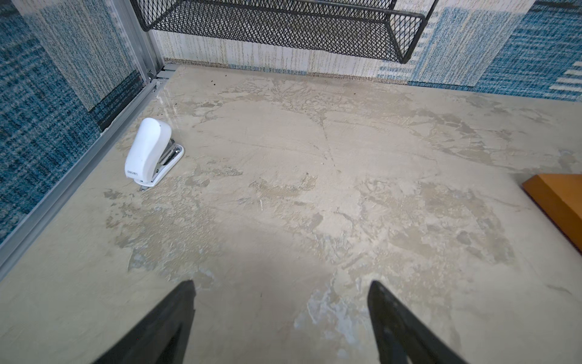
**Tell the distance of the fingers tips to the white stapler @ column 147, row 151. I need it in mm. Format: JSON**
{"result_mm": 175}

